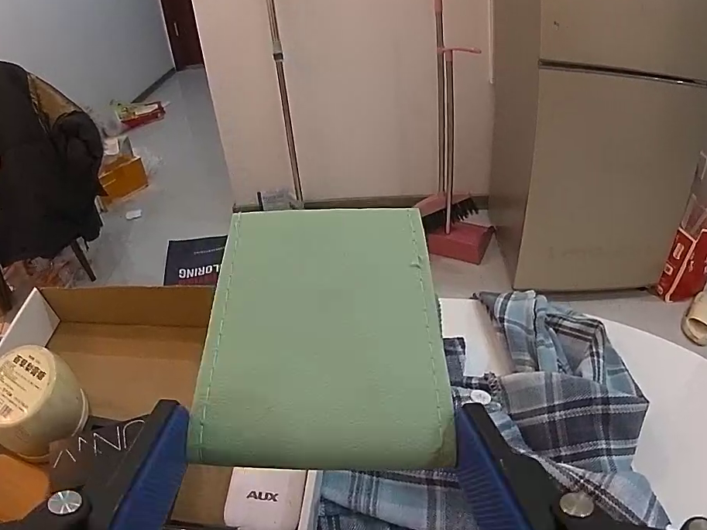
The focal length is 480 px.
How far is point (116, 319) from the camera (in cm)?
34.4
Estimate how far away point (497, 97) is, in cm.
132.4
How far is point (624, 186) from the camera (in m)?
1.05
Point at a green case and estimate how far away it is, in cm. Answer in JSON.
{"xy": [324, 367], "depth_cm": 13.0}
